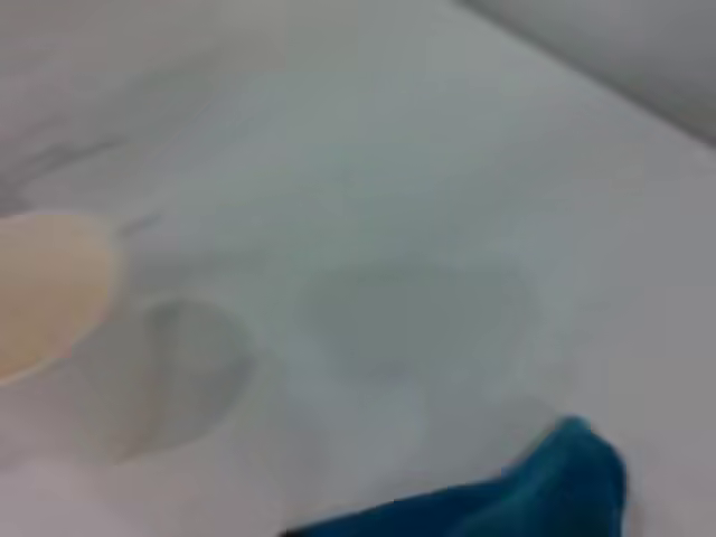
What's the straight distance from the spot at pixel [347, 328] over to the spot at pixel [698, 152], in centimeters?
It comes to 19.5 cm.
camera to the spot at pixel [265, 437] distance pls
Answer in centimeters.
The camera is 25.2 cm from the spot at pixel [265, 437].
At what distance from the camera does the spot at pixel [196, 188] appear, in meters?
Depth: 0.336 m.
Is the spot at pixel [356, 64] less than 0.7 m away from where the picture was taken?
Yes
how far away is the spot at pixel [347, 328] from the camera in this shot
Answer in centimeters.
Depth: 27.9 cm.
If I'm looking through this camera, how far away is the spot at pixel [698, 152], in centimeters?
Its depth is about 33.2 cm.
